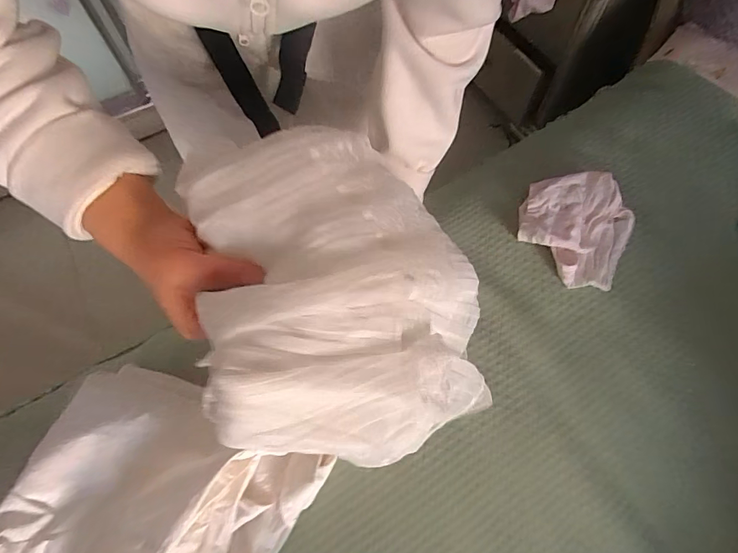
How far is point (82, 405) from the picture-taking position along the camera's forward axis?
1.596 feet

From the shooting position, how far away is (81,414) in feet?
1.569

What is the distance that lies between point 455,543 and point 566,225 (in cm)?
46.5

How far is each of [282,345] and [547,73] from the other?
1.132 metres

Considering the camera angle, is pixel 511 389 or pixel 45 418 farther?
pixel 45 418

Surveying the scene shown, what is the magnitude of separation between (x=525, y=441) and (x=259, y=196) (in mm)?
472

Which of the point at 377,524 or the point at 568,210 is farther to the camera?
the point at 568,210

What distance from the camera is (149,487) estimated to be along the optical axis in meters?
0.441

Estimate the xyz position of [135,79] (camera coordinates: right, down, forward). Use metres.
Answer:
(-0.352, -0.298, 0.630)

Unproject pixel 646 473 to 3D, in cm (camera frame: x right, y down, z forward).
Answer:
(35.7, 25.2, 52.8)

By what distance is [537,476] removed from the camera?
53.0 cm

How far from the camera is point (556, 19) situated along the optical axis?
0.999 meters

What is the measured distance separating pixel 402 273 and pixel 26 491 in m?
0.472

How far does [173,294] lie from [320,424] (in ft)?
0.420

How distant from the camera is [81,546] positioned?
0.422 meters

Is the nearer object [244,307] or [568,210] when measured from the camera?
[244,307]

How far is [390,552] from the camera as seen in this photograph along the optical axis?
1.611ft

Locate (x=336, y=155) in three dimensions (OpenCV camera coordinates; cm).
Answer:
(-2.4, -9.2, 31.2)

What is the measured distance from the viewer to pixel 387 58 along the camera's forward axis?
368 mm

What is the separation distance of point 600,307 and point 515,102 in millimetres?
755

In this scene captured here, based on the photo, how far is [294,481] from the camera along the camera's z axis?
48.1 cm

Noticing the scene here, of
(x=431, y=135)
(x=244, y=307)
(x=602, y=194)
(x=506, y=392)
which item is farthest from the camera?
(x=602, y=194)

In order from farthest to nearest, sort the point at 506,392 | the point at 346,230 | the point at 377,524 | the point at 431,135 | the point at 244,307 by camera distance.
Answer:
the point at 506,392
the point at 377,524
the point at 431,135
the point at 346,230
the point at 244,307
